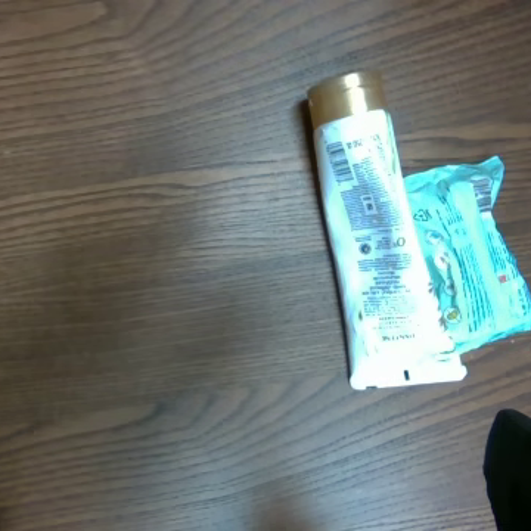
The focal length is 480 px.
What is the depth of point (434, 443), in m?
0.358
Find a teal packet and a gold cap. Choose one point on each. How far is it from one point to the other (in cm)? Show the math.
Teal packet: pixel (480, 286), depth ≈ 31.8 cm
Gold cap: pixel (345, 95), depth ≈ 29.4 cm
Difference across the image ≈ 15.3 cm
Depth difference = 31.8 - 29.4 = 2.4 cm
Straight-line distance = √(difference across the image² + depth difference²) = √(15.3² + 2.4²) = 15.5 cm
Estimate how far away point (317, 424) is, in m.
0.355
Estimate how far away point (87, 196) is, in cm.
33.7
